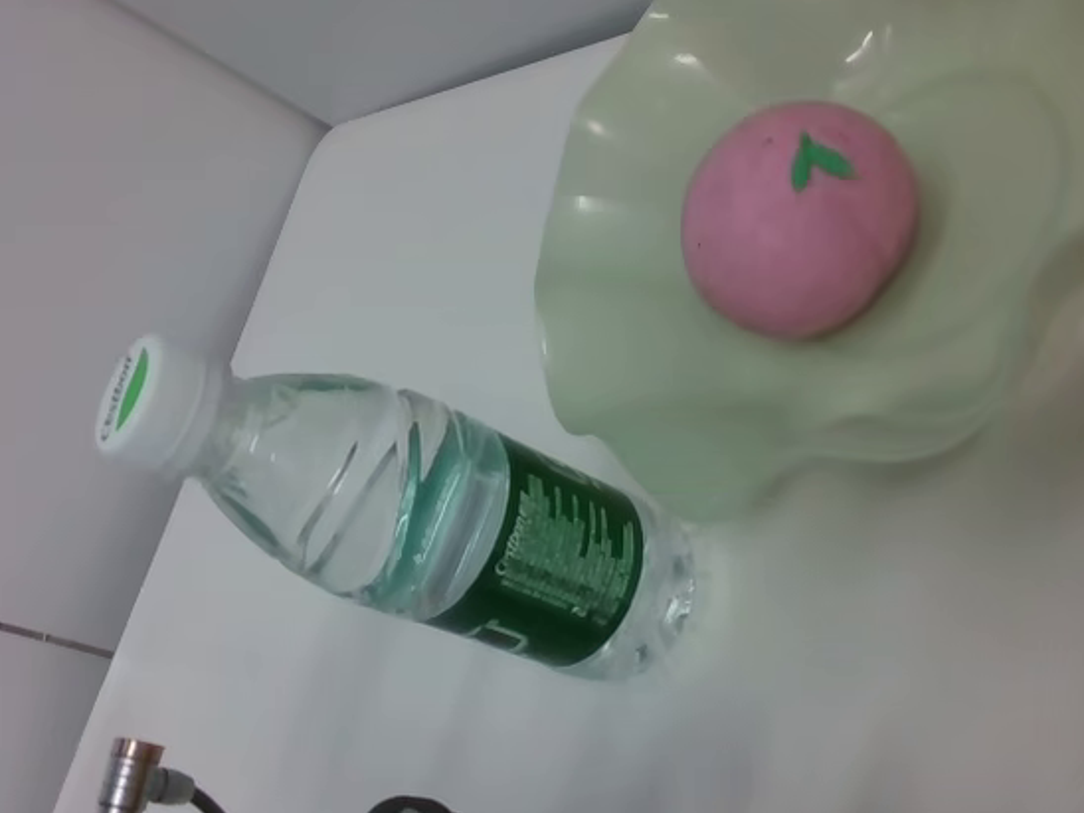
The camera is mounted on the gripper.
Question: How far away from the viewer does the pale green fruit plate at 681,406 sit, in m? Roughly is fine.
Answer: Approx. 0.36 metres.

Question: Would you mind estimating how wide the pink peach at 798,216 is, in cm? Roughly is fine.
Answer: Approx. 6 centimetres.

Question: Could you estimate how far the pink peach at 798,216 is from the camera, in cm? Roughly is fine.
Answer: Approx. 32 centimetres.

